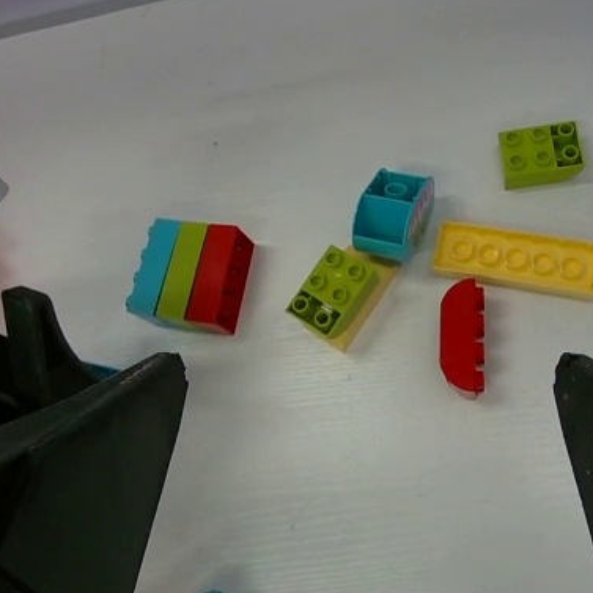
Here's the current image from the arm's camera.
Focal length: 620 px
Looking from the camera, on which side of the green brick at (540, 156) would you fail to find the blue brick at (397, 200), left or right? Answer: right
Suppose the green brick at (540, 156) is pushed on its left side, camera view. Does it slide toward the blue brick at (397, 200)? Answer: no
